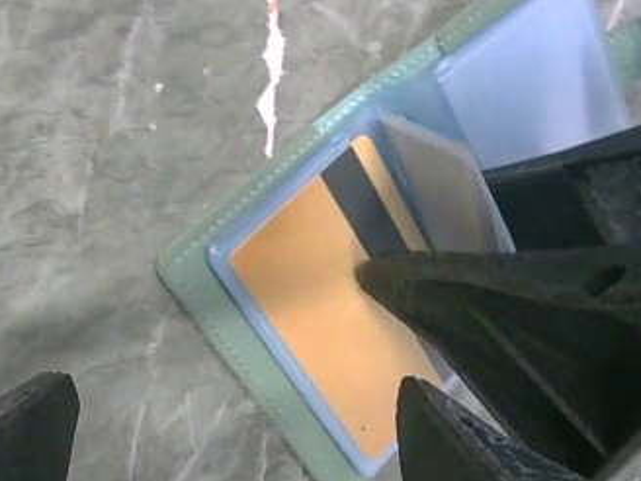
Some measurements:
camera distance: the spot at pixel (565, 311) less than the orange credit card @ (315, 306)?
Yes.
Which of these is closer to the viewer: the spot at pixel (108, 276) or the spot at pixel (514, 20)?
The spot at pixel (108, 276) is in front.
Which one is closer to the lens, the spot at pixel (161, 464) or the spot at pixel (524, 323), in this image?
Should be the spot at pixel (524, 323).
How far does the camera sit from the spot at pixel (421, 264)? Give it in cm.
Approximately 19.4 centimeters.
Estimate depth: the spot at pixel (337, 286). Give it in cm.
About 22.1 centimeters.
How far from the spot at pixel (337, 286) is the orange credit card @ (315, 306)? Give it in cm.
Best guess: 0.9 centimeters.
